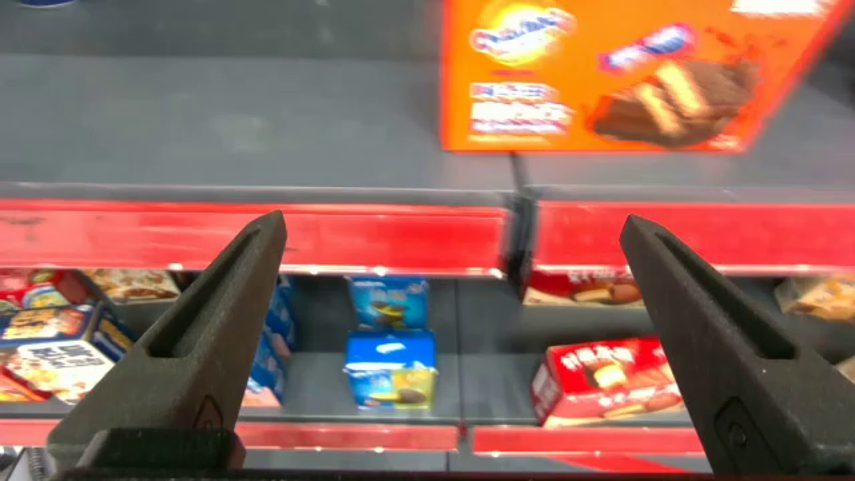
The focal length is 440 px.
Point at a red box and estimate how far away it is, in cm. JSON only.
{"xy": [608, 377], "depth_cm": 48.8}
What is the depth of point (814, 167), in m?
0.247
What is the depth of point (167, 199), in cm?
24.2
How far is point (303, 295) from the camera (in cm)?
67.7
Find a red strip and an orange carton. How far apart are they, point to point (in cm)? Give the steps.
Red strip: at (334, 229), depth ≈ 24.0 cm
Orange carton: at (608, 74), depth ≈ 22.2 cm
Offset in the image plane ≈ 16.4 cm
Depth offset = 24.0 - 22.2 = 1.8 cm
Total distance = √(offset in the image plane² + depth offset²) = √(16.4² + 1.8²) = 16.5 cm
